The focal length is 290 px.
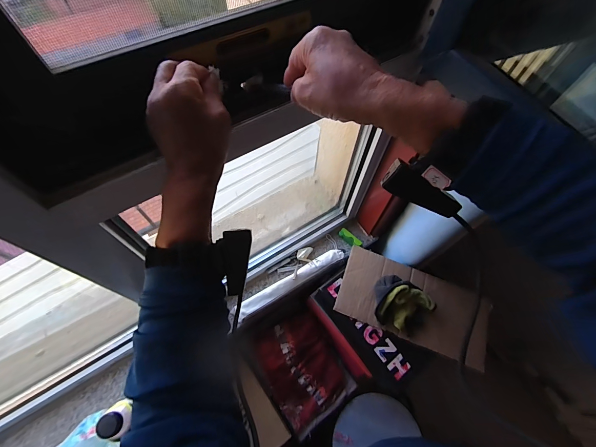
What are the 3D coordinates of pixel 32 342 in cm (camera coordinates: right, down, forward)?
(-68.1, 30.6, 73.9)

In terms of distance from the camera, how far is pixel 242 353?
85.2 cm

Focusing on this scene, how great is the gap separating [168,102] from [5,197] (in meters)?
0.171

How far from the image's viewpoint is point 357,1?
15.75 inches

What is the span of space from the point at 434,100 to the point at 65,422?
985mm

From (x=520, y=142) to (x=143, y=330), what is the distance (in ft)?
1.119

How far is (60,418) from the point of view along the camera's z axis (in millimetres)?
686

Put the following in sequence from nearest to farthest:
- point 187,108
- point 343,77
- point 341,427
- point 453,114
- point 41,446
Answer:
point 453,114 < point 343,77 < point 187,108 < point 41,446 < point 341,427

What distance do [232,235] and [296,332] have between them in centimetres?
69.8

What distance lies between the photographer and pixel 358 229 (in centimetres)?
92.4

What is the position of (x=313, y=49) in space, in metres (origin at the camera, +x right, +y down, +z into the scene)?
(0.013, -0.154, 0.257)

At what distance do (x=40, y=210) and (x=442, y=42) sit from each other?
19.07 inches

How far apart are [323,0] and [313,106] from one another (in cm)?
24.1

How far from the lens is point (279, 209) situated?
3.248ft

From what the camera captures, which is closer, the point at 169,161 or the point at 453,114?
the point at 453,114

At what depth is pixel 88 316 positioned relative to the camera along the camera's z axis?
31.37 inches

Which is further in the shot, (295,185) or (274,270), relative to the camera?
(295,185)

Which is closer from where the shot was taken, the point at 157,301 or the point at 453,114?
the point at 453,114

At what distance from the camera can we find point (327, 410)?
34.39 inches

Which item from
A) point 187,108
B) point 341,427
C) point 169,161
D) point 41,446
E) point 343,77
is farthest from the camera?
point 341,427

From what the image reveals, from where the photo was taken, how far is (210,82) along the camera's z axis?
0.319 meters

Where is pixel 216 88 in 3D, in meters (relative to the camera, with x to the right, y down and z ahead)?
(-0.092, -0.150, 0.323)

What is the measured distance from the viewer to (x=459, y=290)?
30.27 inches
